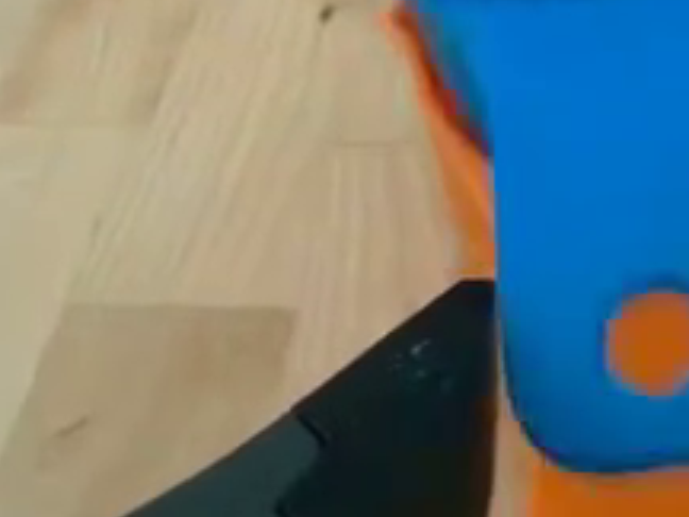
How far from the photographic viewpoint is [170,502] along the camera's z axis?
0.068 meters

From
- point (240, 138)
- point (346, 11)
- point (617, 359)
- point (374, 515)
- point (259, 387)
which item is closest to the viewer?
point (374, 515)

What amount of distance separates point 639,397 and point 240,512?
0.047 m

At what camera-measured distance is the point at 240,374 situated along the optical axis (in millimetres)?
210

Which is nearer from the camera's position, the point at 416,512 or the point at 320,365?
the point at 416,512

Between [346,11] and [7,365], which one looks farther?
[346,11]

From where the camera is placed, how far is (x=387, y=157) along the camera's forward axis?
0.783ft

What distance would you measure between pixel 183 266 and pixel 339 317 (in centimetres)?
3.8

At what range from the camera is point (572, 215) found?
10.5 cm

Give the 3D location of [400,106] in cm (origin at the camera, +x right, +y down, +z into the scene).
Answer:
(1.4, -3.6, 24.9)

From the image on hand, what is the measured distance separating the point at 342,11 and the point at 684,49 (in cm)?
17.7

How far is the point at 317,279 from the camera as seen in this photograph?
0.724 ft

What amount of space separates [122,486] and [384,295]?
0.059 meters

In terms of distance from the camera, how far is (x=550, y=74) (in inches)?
4.43

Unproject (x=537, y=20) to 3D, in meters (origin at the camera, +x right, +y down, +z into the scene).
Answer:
(0.022, -0.027, 0.117)

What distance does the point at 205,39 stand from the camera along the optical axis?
0.276 metres

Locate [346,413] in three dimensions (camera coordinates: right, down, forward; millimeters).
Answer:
(0, 11, 77)

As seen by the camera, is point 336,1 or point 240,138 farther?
point 336,1

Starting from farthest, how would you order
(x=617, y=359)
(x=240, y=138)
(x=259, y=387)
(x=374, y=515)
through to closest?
(x=240, y=138), (x=259, y=387), (x=617, y=359), (x=374, y=515)

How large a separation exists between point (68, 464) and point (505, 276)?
0.406 ft

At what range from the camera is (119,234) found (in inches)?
9.37

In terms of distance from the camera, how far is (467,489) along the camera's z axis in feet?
0.300

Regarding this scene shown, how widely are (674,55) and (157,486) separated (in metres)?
0.130
